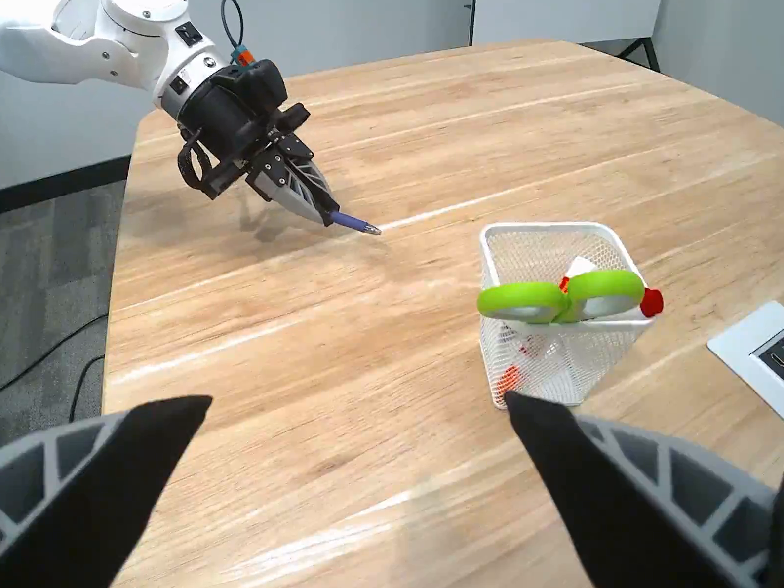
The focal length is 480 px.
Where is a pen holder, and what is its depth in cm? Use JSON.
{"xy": [556, 364], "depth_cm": 30.0}
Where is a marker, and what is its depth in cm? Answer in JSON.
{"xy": [336, 217], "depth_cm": 47.1}
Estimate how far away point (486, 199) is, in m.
0.556
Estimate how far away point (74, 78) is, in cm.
41.2
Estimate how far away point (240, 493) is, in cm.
31.0
